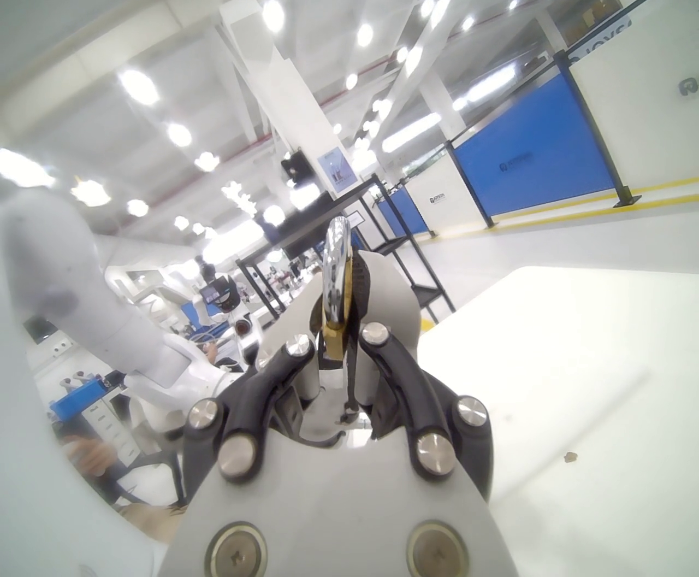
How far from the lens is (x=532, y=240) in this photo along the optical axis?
2.159 m

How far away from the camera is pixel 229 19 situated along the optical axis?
287.7 centimetres

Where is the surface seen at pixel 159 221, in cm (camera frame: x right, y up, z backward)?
(-461.1, 133.1, -616.0)

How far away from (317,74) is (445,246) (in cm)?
427.2

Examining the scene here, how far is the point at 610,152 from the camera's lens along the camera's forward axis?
1.662m

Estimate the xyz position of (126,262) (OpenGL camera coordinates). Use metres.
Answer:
(-5.204, 0.314, -5.843)

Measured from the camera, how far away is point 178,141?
4667 millimetres

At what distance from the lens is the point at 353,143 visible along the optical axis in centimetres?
684.2

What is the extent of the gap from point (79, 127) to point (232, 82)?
7.865ft

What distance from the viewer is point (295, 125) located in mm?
4015

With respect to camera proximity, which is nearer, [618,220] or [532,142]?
[618,220]

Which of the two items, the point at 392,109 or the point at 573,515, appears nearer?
the point at 573,515

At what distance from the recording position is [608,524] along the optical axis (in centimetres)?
19.5

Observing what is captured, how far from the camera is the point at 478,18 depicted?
17.113 feet

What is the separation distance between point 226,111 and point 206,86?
0.658 m

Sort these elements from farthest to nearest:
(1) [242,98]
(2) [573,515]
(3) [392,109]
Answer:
1. (3) [392,109]
2. (1) [242,98]
3. (2) [573,515]

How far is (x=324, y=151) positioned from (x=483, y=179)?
2.548 meters

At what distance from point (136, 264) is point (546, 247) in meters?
7.673

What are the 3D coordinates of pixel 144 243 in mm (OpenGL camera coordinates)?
(-5144, 817, -6350)

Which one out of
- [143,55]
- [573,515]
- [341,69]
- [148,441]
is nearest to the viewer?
[573,515]

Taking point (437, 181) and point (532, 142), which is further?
point (437, 181)

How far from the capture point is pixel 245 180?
626.4cm

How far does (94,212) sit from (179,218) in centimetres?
162.9
